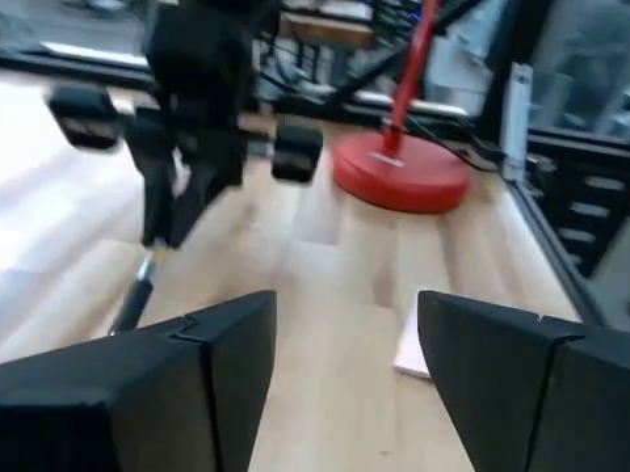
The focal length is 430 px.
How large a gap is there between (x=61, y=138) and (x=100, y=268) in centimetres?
24.6

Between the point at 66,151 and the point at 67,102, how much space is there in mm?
205

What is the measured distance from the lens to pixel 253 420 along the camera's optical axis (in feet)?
0.282

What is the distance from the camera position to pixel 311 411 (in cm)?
22.9

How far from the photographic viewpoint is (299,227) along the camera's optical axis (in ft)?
1.231

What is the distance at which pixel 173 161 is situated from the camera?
0.985 ft

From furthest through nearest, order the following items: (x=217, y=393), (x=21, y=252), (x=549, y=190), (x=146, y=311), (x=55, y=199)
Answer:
(x=549, y=190) → (x=55, y=199) → (x=21, y=252) → (x=146, y=311) → (x=217, y=393)

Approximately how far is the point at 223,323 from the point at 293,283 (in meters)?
0.240

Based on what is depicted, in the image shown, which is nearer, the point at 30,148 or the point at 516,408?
the point at 516,408

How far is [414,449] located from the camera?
0.714 ft

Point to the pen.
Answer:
(135,291)

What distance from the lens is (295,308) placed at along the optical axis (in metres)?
0.292

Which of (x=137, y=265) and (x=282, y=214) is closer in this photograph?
(x=137, y=265)

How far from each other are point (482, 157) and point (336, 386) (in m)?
0.402

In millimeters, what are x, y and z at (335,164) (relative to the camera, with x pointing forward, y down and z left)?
(458, -77, -22)

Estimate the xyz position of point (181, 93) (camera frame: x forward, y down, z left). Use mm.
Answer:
(259, -87, 81)

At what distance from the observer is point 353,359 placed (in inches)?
10.30

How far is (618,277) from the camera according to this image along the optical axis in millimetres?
1883
